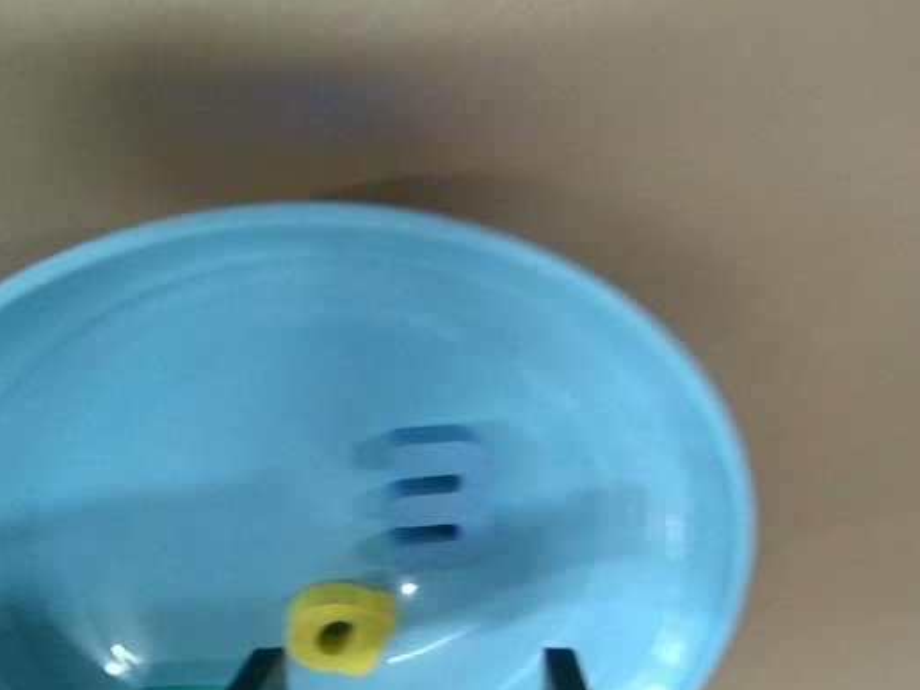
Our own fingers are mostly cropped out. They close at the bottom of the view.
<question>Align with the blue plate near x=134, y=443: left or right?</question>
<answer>left</answer>
